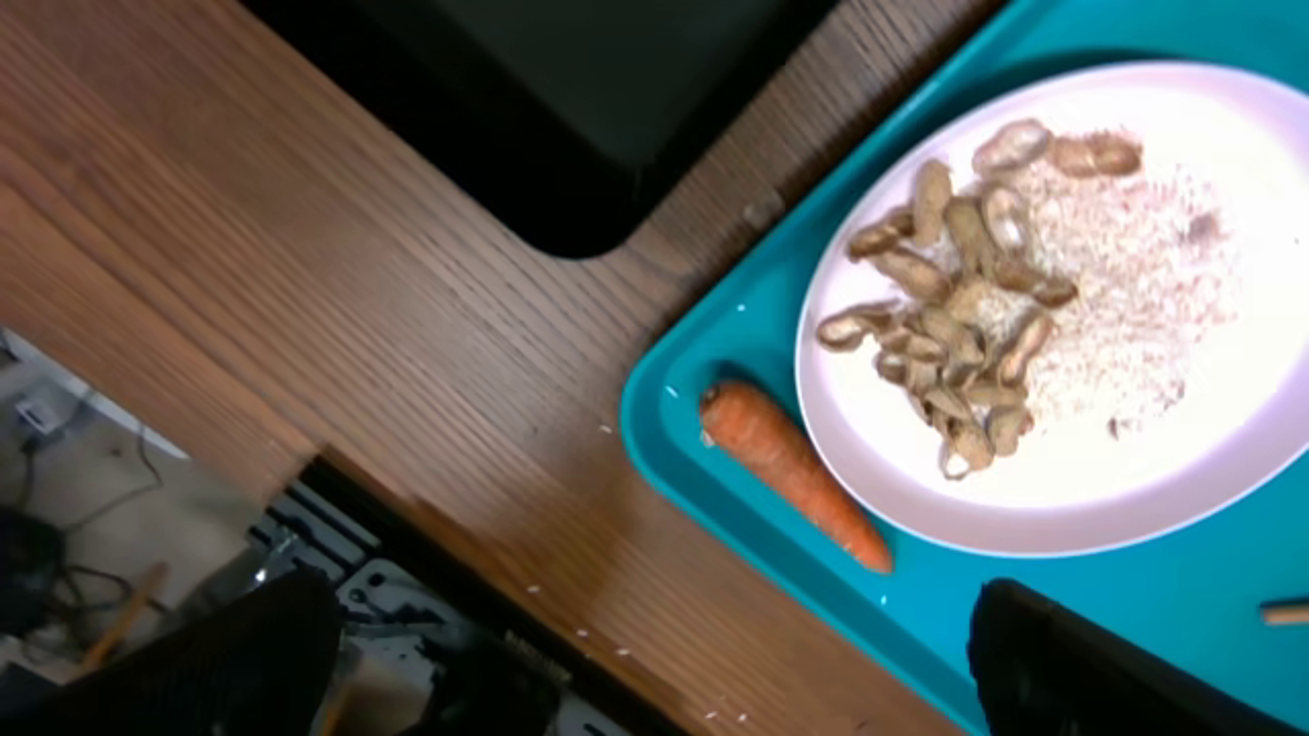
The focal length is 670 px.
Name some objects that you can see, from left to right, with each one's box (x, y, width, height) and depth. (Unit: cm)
wooden stick: [78, 562, 90, 113]; 158.7 cm
black tray: [241, 0, 593, 258]; 23.3 cm
teal tray: [622, 0, 687, 732]; 29.8 cm
orange carrot: [699, 380, 193, 192]; 25.2 cm
pink plate: [796, 63, 513, 493]; 24.3 cm

